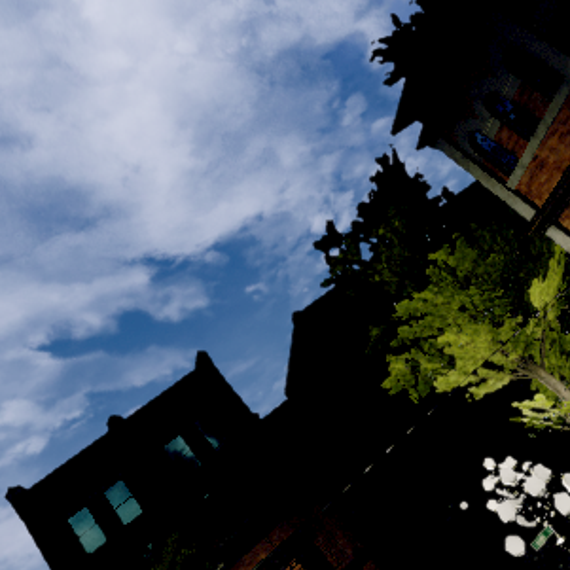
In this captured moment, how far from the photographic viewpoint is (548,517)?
27.1ft

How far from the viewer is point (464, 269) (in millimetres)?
13243

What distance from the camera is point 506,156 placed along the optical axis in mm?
11652

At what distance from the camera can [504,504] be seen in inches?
327

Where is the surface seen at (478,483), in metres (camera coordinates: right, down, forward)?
(8.97, 9.13, 28.84)

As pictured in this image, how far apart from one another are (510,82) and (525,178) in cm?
191

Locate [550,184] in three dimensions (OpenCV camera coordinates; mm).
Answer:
(4809, -1859, 11014)

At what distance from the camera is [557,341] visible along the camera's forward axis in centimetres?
1438

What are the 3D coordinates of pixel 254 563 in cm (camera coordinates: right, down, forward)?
(-129, 1173, 2633)

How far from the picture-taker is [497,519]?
28.1 meters

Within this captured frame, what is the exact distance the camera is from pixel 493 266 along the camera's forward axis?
13614mm

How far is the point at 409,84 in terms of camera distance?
38.7ft

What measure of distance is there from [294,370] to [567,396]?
82.5 ft

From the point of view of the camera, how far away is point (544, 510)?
830 cm
